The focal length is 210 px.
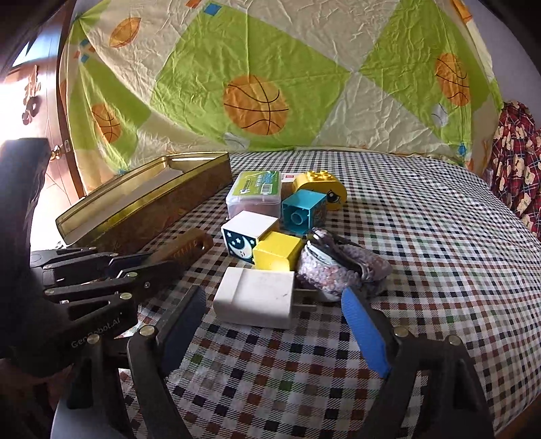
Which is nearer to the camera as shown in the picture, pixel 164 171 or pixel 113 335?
pixel 113 335

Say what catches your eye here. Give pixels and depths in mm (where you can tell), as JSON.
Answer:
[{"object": "checked cloth", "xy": [423, 236], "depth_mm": 180}, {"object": "yellow toy brick", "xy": [321, 191]}, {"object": "teal block", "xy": [303, 211], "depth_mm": 189}, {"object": "sequin pouch", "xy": [335, 270], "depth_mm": 120}, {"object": "white charger block", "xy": [255, 297], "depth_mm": 118}, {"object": "basketball-print sheet", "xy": [254, 101], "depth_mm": 414}]

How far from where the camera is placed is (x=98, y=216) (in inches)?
10.73

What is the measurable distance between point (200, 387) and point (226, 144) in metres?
0.534

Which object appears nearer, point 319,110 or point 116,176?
point 319,110

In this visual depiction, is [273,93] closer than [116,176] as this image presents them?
Yes

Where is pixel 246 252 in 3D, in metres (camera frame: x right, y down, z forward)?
(-0.022, 0.016, 0.168)

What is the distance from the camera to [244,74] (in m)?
0.374

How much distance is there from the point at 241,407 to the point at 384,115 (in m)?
0.556

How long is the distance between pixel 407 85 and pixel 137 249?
61.9 centimetres

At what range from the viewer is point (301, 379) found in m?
0.090

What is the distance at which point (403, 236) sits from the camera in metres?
0.184

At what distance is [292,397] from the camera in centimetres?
8.1

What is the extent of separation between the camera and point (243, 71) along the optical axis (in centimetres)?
36.9

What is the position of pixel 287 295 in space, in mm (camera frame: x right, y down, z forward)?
(9, 37, 118)

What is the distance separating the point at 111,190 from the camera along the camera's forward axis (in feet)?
0.980

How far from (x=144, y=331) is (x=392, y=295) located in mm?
152

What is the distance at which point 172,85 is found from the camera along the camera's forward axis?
39.0cm
